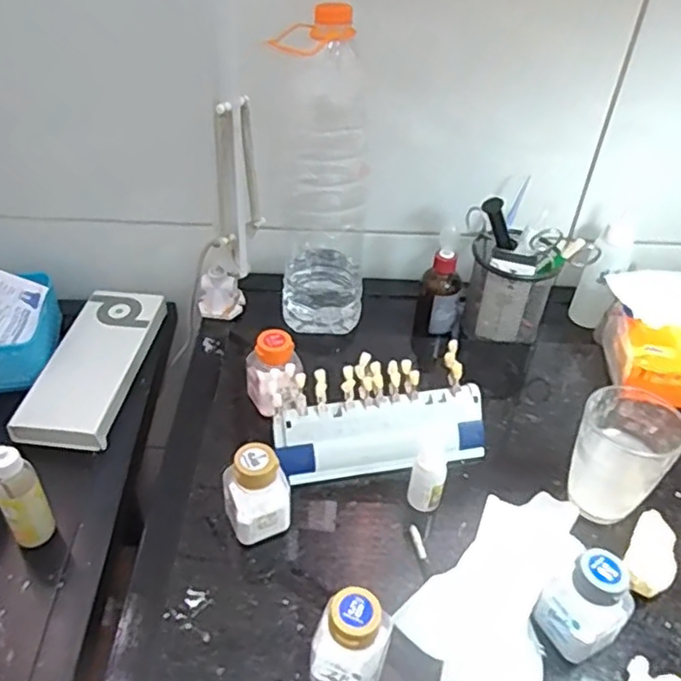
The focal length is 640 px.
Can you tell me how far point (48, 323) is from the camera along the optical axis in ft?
2.222

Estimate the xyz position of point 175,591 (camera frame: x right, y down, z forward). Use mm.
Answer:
(-113, 172, 441)

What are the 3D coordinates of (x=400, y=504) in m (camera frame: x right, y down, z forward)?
(0.047, 0.128, 0.509)

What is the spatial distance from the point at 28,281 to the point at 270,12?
38.1cm

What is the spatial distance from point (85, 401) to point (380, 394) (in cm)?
31.0

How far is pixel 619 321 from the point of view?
0.632 meters

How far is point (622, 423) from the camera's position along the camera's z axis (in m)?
0.502

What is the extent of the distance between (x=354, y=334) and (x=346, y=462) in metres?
0.202

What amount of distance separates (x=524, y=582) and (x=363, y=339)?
312mm

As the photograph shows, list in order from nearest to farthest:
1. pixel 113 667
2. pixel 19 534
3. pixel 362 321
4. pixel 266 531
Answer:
1. pixel 113 667
2. pixel 266 531
3. pixel 19 534
4. pixel 362 321

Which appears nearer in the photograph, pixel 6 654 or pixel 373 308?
pixel 6 654

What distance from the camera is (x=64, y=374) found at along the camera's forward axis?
66.6cm

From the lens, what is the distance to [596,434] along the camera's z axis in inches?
18.73

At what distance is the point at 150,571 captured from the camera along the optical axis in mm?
464

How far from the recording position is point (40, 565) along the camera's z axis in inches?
20.61

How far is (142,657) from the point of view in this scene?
1.344ft

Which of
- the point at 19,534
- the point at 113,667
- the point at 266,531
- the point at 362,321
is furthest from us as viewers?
the point at 362,321

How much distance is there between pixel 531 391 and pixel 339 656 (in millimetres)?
451

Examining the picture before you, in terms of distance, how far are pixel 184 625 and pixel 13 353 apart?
0.373 m

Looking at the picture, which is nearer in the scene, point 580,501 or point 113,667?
point 113,667

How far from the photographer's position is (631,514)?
1.634 feet

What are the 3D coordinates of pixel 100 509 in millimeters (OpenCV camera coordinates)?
(-214, 151, 568)

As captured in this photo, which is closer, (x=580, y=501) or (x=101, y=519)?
(x=580, y=501)
